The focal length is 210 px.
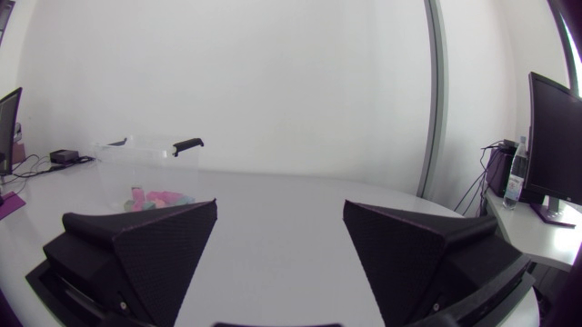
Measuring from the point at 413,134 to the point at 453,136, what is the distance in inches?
11.92

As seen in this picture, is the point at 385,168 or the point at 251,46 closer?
the point at 251,46

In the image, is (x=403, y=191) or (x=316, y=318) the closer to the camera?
(x=316, y=318)

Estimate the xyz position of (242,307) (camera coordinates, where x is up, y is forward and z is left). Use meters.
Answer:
(-0.210, 0.219, 0.055)

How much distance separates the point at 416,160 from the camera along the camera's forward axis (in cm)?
83.2

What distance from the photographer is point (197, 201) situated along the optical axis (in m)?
0.525

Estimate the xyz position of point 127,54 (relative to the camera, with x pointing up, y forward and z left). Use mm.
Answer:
(463, 680, 723)

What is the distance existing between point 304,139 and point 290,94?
0.179 m

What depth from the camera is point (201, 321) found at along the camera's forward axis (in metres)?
0.183

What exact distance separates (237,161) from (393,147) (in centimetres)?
66.4

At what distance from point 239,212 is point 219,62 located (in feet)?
1.852

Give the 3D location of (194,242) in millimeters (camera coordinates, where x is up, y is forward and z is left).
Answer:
(-37, 75, 37)

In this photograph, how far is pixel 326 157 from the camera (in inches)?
32.11

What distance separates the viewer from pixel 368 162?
82.5cm

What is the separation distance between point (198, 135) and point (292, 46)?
0.507 meters

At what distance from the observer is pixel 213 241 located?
1.202 ft

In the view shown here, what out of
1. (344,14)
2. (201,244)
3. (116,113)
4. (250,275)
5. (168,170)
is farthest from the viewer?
(116,113)

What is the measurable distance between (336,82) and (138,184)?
733 mm

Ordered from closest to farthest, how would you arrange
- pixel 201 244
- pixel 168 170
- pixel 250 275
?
1. pixel 201 244
2. pixel 250 275
3. pixel 168 170

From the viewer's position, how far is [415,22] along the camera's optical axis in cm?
68.7

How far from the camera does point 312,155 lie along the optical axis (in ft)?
2.665

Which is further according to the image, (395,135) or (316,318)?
(395,135)

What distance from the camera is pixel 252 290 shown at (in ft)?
0.837
